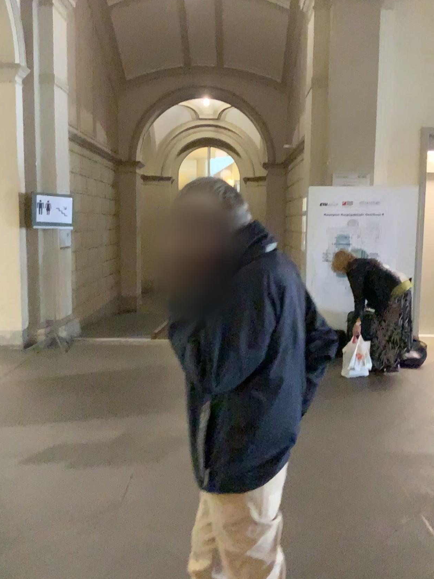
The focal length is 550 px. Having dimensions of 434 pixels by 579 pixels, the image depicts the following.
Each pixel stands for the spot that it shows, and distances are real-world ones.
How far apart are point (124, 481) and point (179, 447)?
1.85 ft

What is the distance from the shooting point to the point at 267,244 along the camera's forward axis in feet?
4.99

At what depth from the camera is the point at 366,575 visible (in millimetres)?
2428

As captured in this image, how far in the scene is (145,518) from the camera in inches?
113

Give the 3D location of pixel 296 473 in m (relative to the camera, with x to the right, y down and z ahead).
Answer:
(0.48, 1.12, 3.39)

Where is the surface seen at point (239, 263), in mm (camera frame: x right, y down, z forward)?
(60, -71, 1492)

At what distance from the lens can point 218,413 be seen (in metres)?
1.47

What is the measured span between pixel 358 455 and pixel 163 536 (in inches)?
60.6

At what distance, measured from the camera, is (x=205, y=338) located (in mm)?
1370

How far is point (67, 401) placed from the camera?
4675 millimetres

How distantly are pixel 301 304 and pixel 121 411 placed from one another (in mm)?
3250

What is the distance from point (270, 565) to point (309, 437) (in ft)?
8.31

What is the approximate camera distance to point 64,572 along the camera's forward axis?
2.44m

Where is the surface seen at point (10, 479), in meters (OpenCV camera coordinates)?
(-1.22, 1.12, 3.31)

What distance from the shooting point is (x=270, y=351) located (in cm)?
142

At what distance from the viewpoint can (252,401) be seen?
145cm

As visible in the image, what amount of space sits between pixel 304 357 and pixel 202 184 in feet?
1.85
